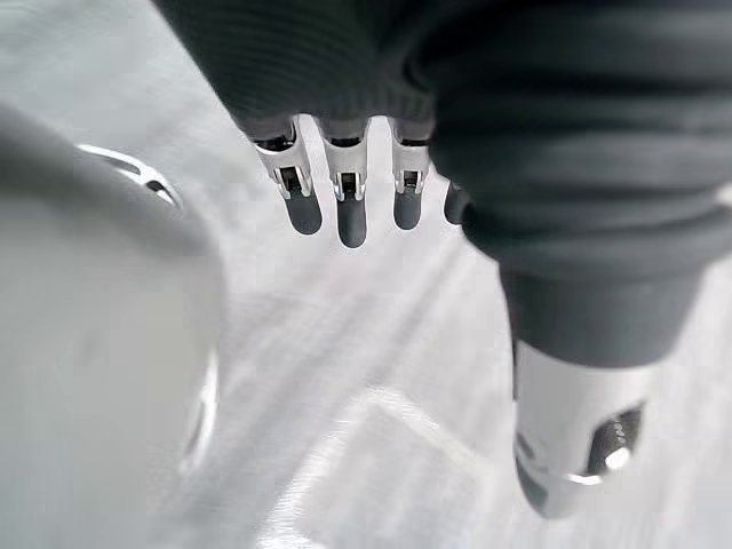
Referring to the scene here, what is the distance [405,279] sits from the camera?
0.637 m

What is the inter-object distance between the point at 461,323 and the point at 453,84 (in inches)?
25.96

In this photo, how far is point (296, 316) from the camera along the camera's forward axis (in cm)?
54.7

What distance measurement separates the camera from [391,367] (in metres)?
0.599

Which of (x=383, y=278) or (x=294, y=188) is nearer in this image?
(x=294, y=188)

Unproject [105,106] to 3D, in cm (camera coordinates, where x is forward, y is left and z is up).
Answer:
(48.6, 38.1, 24.8)

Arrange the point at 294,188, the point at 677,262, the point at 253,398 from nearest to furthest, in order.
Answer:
the point at 677,262 < the point at 294,188 < the point at 253,398

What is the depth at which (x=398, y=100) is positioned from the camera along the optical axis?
2.63 inches

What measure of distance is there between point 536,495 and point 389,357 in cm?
52.6

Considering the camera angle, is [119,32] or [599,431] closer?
[599,431]

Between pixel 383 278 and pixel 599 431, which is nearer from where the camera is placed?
pixel 599 431

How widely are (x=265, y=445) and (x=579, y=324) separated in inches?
20.96

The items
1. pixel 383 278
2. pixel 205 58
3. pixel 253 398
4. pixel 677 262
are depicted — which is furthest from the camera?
pixel 383 278

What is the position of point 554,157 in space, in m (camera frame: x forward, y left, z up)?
(0.046, -0.024, 0.017)

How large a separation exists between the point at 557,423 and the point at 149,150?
0.611 meters

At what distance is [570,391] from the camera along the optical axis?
0.061 m

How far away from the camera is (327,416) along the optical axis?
1.776 feet

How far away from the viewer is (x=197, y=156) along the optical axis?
0.534 m

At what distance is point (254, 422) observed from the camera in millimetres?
494

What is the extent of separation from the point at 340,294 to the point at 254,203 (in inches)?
8.09

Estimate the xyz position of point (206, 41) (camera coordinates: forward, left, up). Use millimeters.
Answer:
(62, 30, 43)

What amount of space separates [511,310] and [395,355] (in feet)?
1.820

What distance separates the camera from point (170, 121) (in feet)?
1.711
